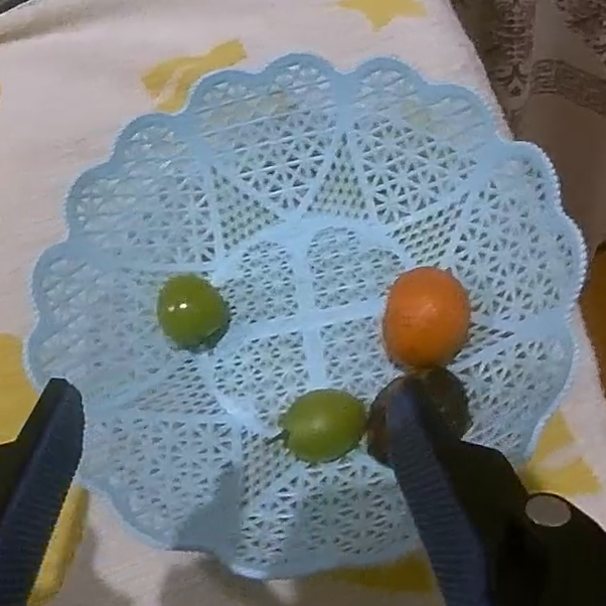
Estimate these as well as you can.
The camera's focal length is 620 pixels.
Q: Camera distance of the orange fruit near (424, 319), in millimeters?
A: Roughly 218mm.
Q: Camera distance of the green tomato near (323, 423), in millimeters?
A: Roughly 219mm.
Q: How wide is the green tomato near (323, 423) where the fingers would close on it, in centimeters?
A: Close to 3.2cm.
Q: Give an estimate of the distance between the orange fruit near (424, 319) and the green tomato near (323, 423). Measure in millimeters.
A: They're about 53mm apart.
